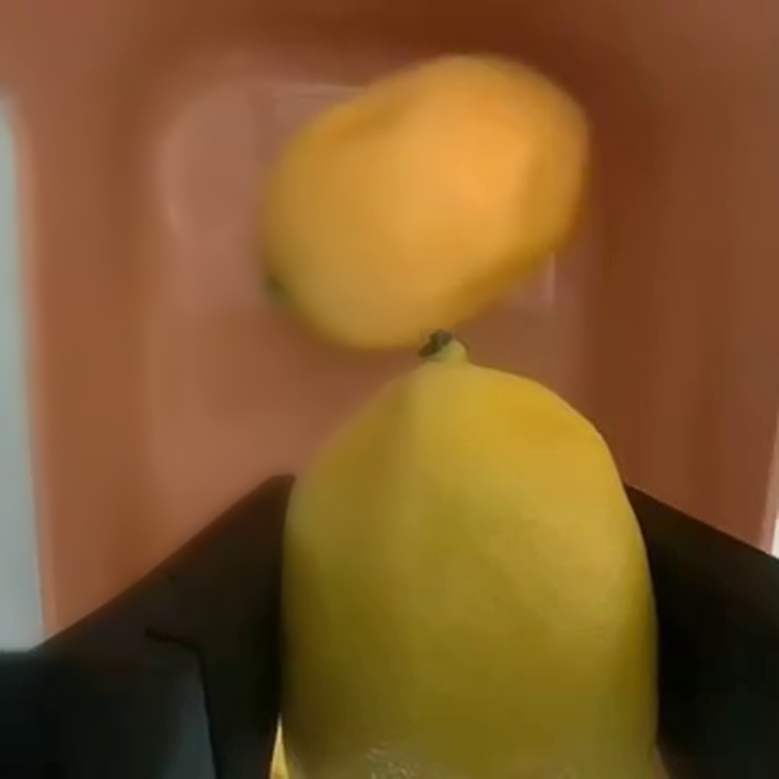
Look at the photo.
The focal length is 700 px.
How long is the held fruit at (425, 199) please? 7.3 centimetres
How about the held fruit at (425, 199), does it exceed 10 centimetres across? No
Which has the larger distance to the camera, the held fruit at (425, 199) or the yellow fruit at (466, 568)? The held fruit
